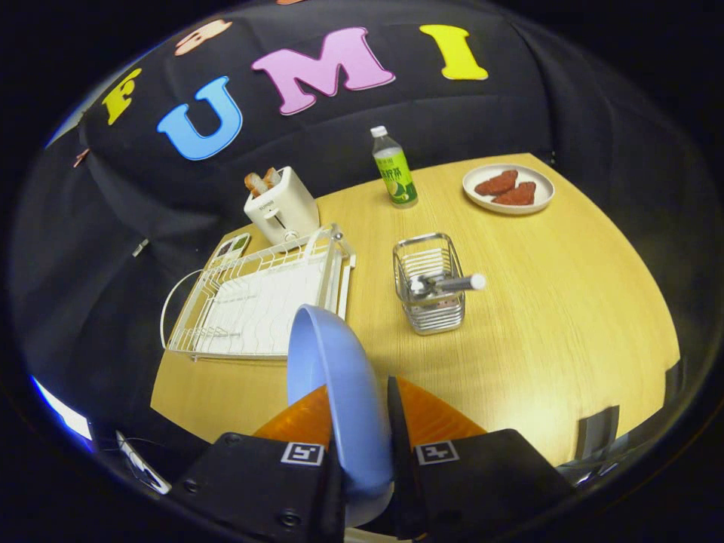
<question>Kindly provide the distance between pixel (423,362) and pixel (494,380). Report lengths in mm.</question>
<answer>93 mm</answer>
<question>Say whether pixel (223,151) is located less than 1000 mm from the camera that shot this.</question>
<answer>Yes</answer>
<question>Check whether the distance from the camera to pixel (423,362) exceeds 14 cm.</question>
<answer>Yes</answer>
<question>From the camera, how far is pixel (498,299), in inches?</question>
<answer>11.6 in</answer>
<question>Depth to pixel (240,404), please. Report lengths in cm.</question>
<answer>33.0 cm</answer>
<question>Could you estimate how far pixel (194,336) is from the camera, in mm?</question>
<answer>503 mm</answer>
